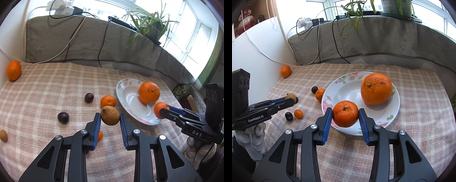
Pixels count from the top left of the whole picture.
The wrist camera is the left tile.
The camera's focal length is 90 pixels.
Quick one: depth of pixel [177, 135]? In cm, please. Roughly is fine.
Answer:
I'd say 21 cm.
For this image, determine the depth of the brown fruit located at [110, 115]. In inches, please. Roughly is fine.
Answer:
The depth is 4 in.
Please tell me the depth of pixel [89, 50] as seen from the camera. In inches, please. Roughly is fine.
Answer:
It's 12 in away.
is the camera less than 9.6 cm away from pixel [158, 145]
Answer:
Yes
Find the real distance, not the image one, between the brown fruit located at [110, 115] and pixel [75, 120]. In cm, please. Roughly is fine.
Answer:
Best guess: 9 cm.
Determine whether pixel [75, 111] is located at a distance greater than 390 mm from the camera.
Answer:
No
